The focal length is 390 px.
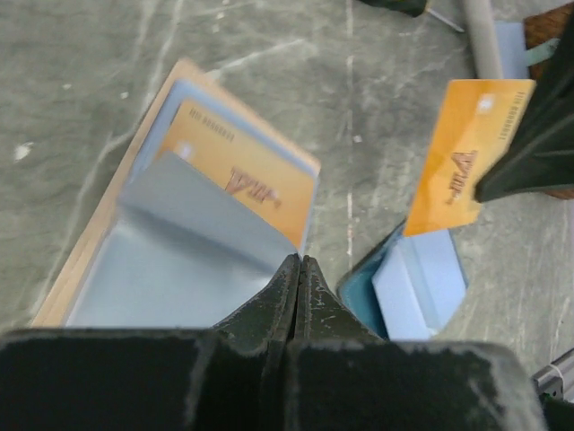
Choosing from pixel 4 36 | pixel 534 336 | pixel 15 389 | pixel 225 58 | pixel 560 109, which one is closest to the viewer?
pixel 15 389

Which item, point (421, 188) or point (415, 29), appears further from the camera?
point (415, 29)

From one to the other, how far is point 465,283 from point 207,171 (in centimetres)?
28.3

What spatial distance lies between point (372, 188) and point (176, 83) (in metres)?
0.162

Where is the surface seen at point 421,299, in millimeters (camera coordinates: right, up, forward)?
(111, -70, 312)

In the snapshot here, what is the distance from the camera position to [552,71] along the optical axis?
0.632ft

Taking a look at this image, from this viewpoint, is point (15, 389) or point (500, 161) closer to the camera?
point (15, 389)

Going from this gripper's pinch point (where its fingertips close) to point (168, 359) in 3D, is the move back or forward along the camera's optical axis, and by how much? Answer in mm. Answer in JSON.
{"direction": "back", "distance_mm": 116}

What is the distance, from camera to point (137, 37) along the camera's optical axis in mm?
191

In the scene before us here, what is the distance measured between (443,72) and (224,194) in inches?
11.31

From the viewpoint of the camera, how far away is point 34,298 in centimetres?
16.0

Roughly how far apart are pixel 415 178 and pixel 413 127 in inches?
1.81

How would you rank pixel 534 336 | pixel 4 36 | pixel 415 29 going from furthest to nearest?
1. pixel 534 336
2. pixel 415 29
3. pixel 4 36

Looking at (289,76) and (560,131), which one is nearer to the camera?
(560,131)

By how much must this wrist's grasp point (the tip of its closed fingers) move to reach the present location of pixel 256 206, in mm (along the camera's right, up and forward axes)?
(-23, 24, 71)

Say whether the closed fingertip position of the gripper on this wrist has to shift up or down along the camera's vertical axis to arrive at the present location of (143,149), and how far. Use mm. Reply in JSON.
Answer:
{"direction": "up", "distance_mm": 50}

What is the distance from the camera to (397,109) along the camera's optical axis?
0.325m

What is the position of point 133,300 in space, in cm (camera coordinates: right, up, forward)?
(-7.0, -3.9, 18.2)

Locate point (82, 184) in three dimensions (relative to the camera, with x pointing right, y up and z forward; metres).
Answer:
(-0.087, 0.013, 0.173)

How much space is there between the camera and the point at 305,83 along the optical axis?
0.848 ft

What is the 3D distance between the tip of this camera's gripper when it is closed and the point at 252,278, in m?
0.079

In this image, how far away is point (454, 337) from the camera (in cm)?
36.5

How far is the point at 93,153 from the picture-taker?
176 millimetres

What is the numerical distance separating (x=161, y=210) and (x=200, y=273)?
38 mm

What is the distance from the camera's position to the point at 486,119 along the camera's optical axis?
17.8 centimetres

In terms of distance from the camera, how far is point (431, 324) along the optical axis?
0.321 metres

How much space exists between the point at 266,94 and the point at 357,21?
0.117 meters
